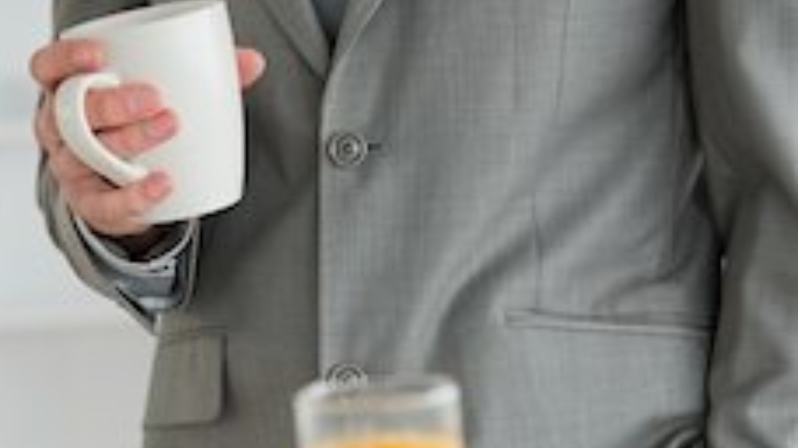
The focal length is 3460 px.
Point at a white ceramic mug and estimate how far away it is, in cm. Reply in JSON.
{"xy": [183, 89], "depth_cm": 164.8}
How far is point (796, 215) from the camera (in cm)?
182.5
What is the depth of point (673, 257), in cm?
187.4
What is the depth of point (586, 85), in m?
1.832
